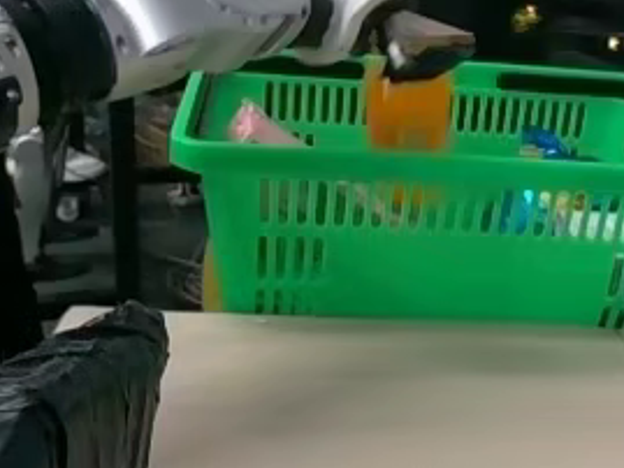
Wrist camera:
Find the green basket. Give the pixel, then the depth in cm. (460, 216), 60.8 cm
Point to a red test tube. I'd need a view that shows the red test tube, and this one doesn't.
